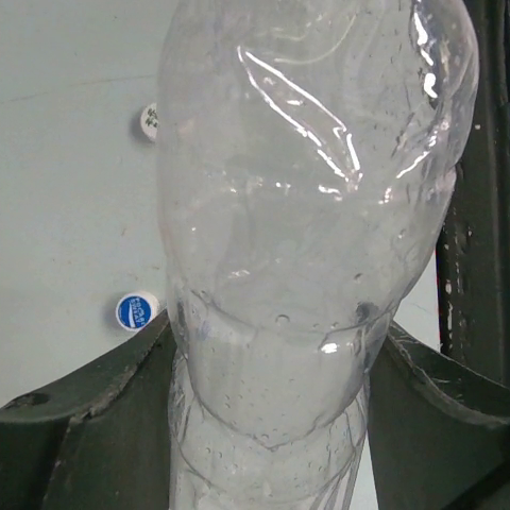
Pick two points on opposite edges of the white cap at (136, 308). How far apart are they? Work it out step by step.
Physical size ≈ 3.2 cm
Opposite edges: (120, 325), (151, 294)
Size in the image = √((151 - 120)² + (325 - 294)²) = 44 px
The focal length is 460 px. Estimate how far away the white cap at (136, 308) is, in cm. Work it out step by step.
Depth = focal length · physical size / size in the image = 460 · 3.2 / 44 = 33.5 cm
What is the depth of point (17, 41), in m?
0.353
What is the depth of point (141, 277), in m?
0.353
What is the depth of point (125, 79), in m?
0.355
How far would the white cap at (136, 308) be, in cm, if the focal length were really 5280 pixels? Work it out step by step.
Depth = focal length · physical size / size in the image = 5280 · 3.2 / 44 = 384.0 cm
